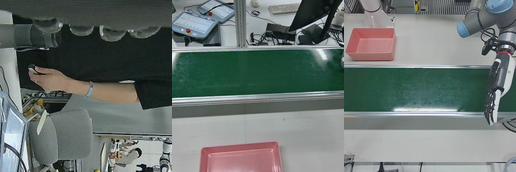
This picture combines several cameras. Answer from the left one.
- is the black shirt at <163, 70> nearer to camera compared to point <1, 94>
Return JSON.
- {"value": false}
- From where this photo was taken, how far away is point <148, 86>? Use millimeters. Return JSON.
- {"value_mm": 1137}
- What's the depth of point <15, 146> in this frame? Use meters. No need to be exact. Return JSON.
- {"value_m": 0.98}
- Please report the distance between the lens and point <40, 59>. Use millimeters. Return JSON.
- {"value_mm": 1182}
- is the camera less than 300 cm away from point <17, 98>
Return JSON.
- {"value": true}
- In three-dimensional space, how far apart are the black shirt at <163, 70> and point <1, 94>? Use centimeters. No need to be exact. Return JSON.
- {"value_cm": 55}
